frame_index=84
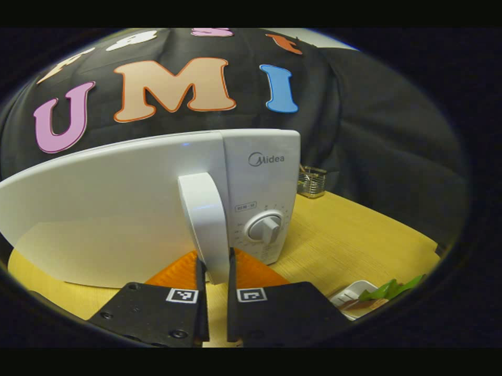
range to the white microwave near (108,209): 84mm
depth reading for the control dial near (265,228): 154mm
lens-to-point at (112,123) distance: 319mm
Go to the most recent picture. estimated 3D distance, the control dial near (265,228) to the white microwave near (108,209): 135mm
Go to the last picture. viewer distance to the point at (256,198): 141mm
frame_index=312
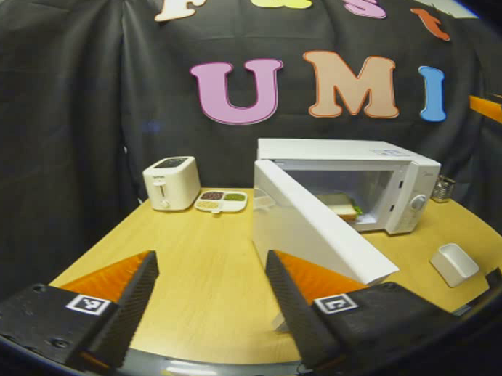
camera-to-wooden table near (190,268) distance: 457mm
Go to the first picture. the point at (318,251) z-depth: 285mm
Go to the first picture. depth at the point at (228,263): 117mm
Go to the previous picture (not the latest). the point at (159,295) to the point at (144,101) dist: 510mm
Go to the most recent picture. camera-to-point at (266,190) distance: 382mm
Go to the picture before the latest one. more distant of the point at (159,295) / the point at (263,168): The point at (263,168)
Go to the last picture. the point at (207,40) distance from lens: 644mm
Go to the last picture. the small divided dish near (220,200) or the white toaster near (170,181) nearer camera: The white toaster
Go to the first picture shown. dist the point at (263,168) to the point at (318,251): 253mm
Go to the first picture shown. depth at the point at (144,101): 339mm
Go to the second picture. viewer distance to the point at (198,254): 505mm
